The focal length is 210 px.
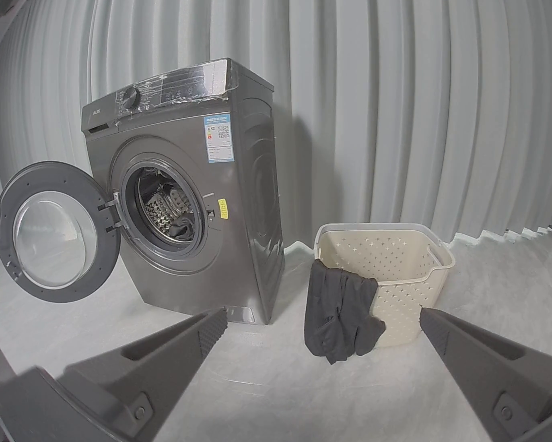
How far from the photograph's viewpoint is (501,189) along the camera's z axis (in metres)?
0.787

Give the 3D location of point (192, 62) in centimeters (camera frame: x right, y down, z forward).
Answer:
(-44.4, -75.6, 85.0)

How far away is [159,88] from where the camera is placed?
1.458 ft

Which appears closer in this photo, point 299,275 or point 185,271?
point 185,271

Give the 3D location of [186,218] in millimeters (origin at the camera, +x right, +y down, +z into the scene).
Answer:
(-343, -7, 785)

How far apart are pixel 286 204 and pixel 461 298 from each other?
96.5cm

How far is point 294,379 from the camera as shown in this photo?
562mm

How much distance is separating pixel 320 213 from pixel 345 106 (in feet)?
1.816

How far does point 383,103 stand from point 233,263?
92.9 cm

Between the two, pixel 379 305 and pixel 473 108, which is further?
pixel 473 108

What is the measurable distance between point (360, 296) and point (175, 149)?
0.598 metres

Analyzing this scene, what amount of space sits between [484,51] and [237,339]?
5.680 feet

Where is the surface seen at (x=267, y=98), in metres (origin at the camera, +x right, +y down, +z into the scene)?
(-0.044, -0.431, 0.674)

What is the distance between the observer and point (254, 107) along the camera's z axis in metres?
0.558

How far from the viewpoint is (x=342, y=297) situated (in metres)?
0.468

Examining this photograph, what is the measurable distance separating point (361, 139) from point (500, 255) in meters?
1.113

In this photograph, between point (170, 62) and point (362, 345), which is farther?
point (170, 62)

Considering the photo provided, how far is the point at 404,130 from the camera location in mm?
799

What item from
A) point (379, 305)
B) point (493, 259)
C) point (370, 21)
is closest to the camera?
point (379, 305)

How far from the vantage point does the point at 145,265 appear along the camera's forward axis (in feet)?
2.453

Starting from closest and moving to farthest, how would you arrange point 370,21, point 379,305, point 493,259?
point 379,305 → point 370,21 → point 493,259

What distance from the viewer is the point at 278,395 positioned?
523 mm

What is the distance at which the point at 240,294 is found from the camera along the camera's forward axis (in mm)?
694
